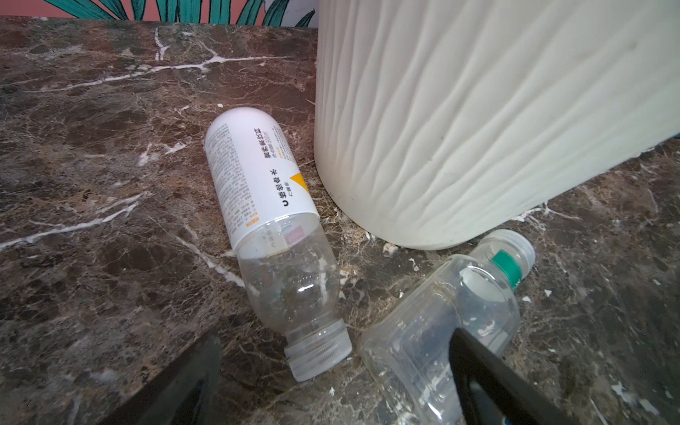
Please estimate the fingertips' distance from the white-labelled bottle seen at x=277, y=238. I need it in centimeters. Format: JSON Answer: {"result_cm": 7.4}
